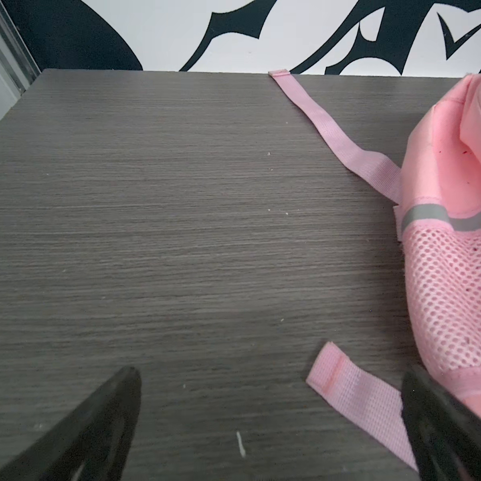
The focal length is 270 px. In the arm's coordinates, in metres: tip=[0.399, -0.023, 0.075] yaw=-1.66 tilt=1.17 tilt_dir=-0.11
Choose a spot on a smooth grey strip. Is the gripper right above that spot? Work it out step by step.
Smooth grey strip: at (427, 211)
Where the gripper would land: (260, 416)
Offset right in the image: about 0.098 m
Offset up in the image: about 0.089 m
Image right, in the arm's axes = (cos(yaw), sin(yaw)) = (cos(-1.66), sin(-1.66)) = (-0.089, -0.996)
Image up, in the arm's axes = (-sin(yaw), cos(yaw)) = (0.996, -0.089)
Move = offset right * image right + offset up * image up = 0.098 * (-0.089, -0.996) + 0.089 * (0.996, -0.089) = (0.080, -0.106) m
Target = tip + move = (0.399, -0.023) + (0.080, -0.106) = (0.479, -0.129) m
Length of the move = sqrt(0.080^2 + (-0.106)^2) = 0.133 m
Lined up (within 0.02 m)? 0.133 >= 0.02, so no
